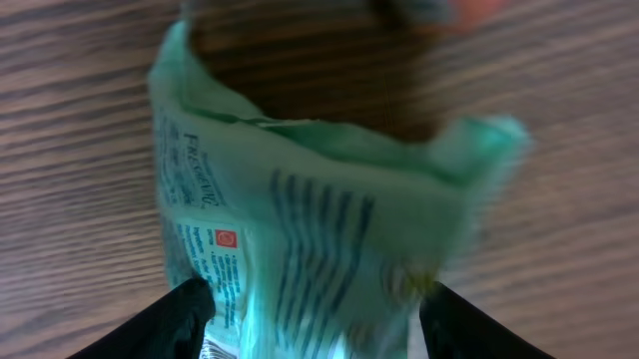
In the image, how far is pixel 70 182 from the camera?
0.10m

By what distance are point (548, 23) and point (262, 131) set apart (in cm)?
7.5

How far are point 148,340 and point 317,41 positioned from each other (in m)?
0.07

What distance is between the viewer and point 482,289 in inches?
4.58

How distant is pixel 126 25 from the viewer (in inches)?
3.04

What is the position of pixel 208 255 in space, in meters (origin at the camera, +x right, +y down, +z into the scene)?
(-0.032, 0.023, 0.094)

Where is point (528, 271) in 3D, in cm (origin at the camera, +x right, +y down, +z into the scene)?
(7.4, 3.3, 11.3)

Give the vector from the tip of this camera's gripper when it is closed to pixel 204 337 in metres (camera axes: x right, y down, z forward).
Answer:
(-0.035, 0.015, 0.005)

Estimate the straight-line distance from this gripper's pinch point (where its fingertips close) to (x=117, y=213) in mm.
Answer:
67

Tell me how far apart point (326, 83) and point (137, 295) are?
0.10 m

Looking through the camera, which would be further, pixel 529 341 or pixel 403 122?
pixel 529 341

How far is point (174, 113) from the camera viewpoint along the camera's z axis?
3.29 inches

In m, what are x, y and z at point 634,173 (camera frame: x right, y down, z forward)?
(0.095, -0.002, 0.096)

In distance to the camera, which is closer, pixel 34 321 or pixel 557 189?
pixel 557 189

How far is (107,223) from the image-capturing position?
0.335 feet

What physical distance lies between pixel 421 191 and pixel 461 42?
0.04 meters

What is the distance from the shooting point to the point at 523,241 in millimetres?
107

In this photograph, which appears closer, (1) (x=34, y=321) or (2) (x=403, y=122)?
(2) (x=403, y=122)

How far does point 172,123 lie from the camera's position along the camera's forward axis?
8.4 cm

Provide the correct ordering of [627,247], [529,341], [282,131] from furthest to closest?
[529,341] → [627,247] → [282,131]

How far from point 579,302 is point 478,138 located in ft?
0.27

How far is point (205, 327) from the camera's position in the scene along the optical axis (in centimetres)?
9.5

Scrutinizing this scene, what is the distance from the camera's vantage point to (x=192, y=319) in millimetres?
84

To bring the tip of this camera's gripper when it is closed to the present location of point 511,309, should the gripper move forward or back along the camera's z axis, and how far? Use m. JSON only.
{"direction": "forward", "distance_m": 0.026}

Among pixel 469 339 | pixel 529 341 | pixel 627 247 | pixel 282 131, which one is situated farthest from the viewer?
pixel 529 341

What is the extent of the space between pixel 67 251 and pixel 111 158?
0.136ft

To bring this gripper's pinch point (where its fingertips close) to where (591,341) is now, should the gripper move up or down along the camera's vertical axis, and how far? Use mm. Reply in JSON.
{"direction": "down", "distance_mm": 31}
